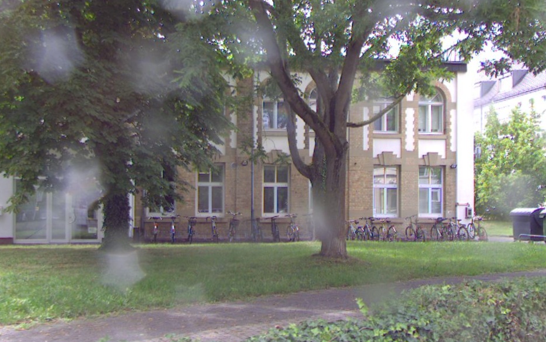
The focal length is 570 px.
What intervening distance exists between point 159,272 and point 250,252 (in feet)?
12.3

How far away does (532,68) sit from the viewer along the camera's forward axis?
23.0 ft

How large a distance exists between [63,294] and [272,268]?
433cm

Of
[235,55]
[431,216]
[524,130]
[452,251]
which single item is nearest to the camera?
[235,55]

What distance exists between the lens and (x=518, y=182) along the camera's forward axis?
130 ft

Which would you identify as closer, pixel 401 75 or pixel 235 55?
pixel 235 55

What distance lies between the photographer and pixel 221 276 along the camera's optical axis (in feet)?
31.6

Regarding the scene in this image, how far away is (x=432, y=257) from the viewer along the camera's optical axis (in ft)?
44.0

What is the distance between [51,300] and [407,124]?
21365 mm

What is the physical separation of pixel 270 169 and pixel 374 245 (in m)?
13.5

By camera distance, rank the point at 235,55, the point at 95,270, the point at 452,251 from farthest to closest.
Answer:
the point at 452,251 > the point at 95,270 > the point at 235,55

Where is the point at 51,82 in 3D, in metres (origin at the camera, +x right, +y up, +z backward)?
(-4.25, 1.63, -10.83)

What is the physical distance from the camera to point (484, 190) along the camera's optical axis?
40.1 m

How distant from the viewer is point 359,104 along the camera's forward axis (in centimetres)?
2598

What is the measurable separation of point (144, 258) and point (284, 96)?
16.2 feet

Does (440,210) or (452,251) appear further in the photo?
(440,210)

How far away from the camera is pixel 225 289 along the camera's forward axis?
8418 millimetres

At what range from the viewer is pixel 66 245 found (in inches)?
689

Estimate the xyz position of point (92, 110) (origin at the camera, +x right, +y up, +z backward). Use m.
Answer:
(-3.52, 1.13, -11.07)

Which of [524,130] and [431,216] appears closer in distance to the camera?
[431,216]

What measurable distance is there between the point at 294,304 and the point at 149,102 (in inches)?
273

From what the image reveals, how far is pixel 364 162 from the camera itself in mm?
25965

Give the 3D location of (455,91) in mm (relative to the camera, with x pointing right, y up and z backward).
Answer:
(8192, 3411, -26766)
